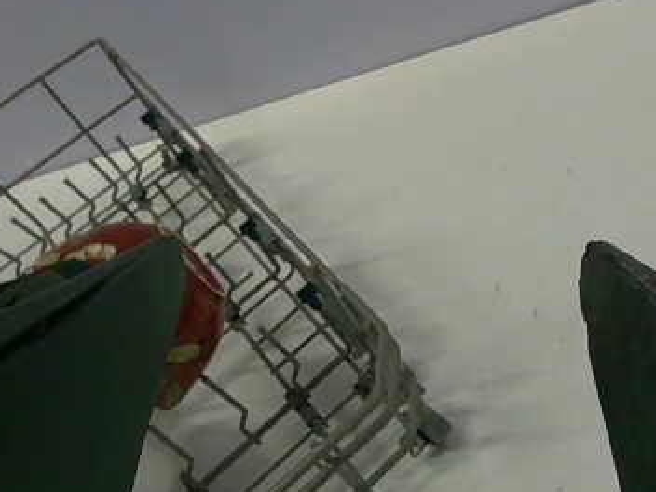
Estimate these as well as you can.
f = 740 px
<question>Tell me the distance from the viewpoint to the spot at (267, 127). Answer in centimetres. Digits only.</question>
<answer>74.6</answer>
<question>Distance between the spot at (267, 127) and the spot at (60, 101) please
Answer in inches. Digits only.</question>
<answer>7.8</answer>
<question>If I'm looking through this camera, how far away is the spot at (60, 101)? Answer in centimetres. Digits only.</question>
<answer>72.4</answer>
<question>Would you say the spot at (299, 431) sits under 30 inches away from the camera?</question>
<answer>yes</answer>
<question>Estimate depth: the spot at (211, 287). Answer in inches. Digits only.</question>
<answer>16.6</answer>
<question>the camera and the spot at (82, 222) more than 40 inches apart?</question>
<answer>no</answer>
